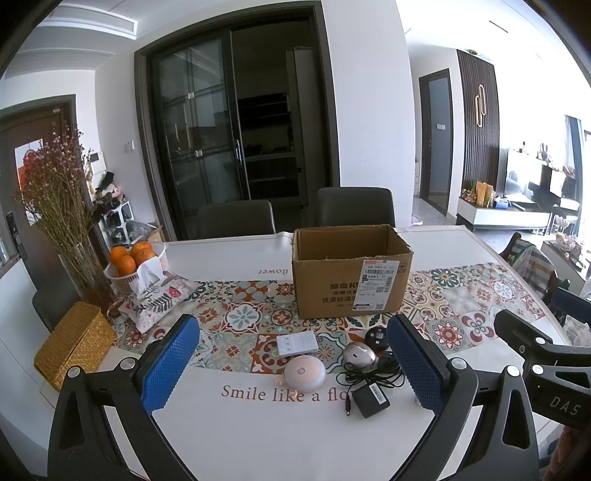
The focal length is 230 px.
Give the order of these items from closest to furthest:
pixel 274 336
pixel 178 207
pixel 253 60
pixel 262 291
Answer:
pixel 274 336 → pixel 262 291 → pixel 178 207 → pixel 253 60

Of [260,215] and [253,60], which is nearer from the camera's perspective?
[260,215]

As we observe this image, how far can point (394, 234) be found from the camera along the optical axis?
1.585 feet

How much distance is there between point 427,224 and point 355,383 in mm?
2820

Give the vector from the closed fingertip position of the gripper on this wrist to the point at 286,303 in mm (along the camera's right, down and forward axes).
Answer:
(-16, 90, 411)

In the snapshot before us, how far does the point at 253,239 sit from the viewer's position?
86.7cm

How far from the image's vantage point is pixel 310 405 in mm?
311

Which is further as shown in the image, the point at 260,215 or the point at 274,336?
the point at 260,215

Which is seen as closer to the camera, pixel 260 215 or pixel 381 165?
pixel 260 215

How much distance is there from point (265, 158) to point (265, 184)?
43.7cm

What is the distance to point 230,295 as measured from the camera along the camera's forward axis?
0.587 metres

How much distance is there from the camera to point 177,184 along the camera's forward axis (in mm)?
1756

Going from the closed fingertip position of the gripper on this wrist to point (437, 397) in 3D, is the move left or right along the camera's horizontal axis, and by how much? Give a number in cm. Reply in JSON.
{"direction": "right", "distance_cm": 5.1}

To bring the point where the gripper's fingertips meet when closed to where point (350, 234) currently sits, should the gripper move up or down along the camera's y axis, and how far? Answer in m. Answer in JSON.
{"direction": "up", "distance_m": 0.077}

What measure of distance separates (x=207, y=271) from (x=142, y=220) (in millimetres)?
1638

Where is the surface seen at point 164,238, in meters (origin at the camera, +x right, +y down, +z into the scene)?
(-1.207, -0.124, 1.885)

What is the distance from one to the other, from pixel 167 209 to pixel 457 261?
2120 millimetres

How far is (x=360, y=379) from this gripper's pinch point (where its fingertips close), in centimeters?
28.9

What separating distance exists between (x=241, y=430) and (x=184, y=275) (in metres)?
0.540

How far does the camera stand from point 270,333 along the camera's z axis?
18.19 inches

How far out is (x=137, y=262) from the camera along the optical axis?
60.7 cm

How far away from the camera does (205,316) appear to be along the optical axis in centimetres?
52.0

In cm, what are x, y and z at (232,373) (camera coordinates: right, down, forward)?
(-11.5, 23.0, 37.7)

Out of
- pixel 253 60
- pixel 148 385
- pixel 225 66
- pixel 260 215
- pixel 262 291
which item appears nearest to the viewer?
pixel 148 385

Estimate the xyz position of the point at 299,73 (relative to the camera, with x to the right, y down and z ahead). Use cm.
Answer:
(4.5, -137.3, 136.0)

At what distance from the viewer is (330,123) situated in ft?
4.494

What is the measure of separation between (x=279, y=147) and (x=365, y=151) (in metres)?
2.013
